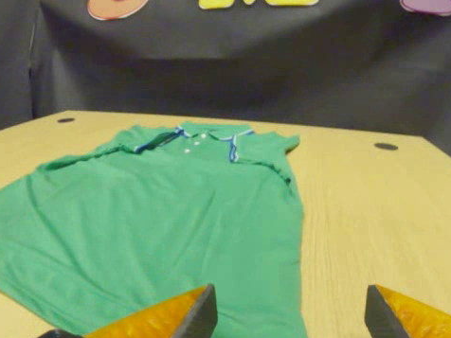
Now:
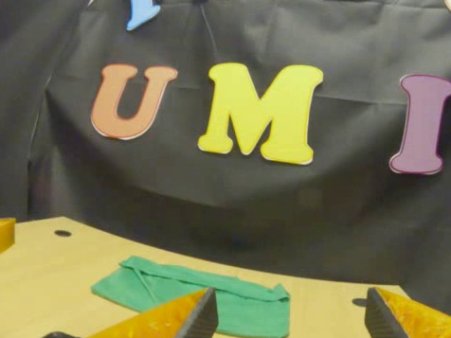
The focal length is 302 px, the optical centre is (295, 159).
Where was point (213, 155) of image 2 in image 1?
[215, 11]
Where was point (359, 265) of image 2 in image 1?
[377, 112]
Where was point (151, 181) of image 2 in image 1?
[153, 50]
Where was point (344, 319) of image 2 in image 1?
[368, 155]
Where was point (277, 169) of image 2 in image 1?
[282, 13]
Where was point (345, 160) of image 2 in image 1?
out of view
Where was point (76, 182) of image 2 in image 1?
[77, 72]
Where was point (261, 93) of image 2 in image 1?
out of view
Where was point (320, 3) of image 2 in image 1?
out of view
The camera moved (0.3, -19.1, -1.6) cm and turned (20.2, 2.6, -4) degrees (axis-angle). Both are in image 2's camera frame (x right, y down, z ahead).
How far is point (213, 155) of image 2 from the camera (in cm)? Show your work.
Match in image 1: (215, 11)
Lens distortion: too large to triangulate
Depth by eye ≈ 85.9 cm
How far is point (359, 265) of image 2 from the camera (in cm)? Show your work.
Match in image 1: (377, 112)
Lens distortion: too large to triangulate
Depth by eye ≈ 80.7 cm
